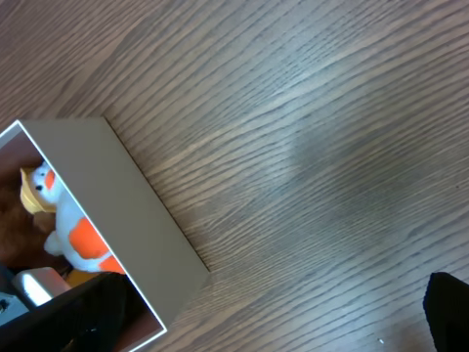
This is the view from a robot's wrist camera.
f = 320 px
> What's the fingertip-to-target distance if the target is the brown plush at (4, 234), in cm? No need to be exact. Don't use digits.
thirty-one centimetres
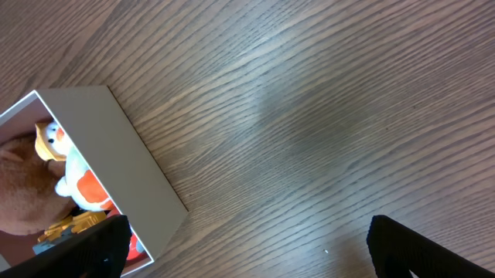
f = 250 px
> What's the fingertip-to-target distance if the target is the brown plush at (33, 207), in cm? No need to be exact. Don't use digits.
thirty-one centimetres
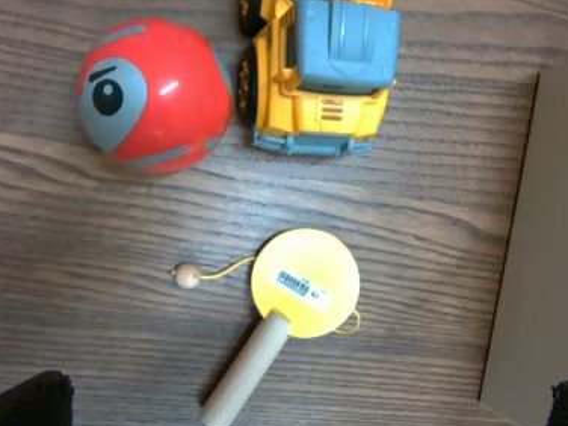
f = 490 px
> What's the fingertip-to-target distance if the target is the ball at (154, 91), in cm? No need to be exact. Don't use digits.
twelve centimetres
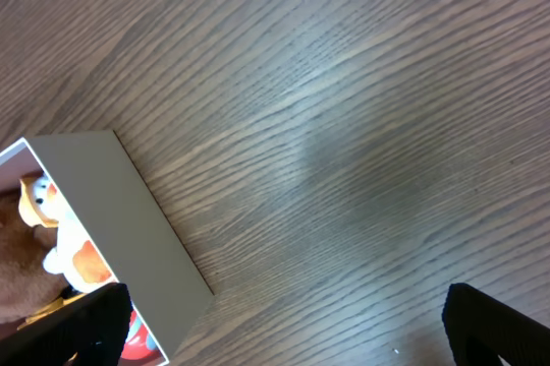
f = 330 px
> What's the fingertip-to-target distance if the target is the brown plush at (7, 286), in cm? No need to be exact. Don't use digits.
thirty-one centimetres
